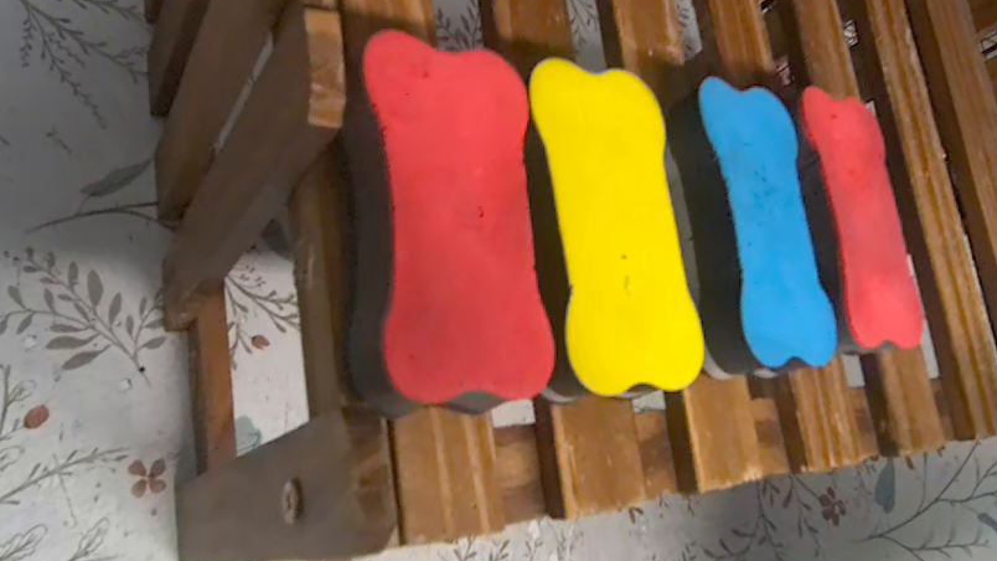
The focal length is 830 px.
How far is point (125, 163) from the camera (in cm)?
29.6
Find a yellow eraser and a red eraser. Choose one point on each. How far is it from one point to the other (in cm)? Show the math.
Yellow eraser: at (633, 329), depth ≈ 17.7 cm
Red eraser: at (863, 252), depth ≈ 21.9 cm
Difference in the image plane ≈ 7.0 cm
Depth difference = 21.9 - 17.7 = 4.2 cm
Distance = √(difference in the image plane² + depth difference²) = √(7.0² + 4.2²) = 8.2 cm
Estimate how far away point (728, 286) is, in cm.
19.9
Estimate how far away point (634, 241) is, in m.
0.18
